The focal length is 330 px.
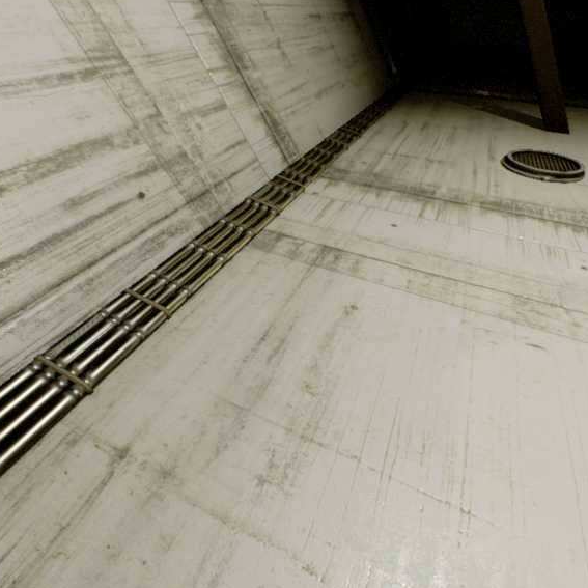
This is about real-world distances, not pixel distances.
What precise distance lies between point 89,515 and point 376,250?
2261 mm

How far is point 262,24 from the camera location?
3.88 m

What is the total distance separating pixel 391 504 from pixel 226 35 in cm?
406

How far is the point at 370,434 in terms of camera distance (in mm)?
1439

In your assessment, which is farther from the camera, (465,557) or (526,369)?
(526,369)

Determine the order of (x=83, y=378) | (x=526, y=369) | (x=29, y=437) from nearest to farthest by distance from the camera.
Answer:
(x=29, y=437) → (x=83, y=378) → (x=526, y=369)

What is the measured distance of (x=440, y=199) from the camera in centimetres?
329

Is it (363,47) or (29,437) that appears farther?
(363,47)

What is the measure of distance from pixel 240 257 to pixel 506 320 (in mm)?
1765

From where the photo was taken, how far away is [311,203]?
10.3 feet

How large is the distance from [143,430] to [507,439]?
5.17 feet

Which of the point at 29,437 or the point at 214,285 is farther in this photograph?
the point at 214,285

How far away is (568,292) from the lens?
2.24m

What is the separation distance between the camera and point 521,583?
107cm

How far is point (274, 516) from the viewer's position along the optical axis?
1.18m

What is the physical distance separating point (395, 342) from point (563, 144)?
4.90 m

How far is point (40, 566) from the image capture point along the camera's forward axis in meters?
1.04

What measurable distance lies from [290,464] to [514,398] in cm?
112

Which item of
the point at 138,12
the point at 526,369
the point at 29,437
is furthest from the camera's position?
the point at 138,12

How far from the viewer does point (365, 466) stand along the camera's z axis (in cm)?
133

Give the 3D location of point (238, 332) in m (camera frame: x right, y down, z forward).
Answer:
(-0.32, 0.22, 1.86)

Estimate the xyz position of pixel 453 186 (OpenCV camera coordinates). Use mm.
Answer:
(1663, -1122, 3549)

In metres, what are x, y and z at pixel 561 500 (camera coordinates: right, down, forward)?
(1.01, 0.78, 1.27)
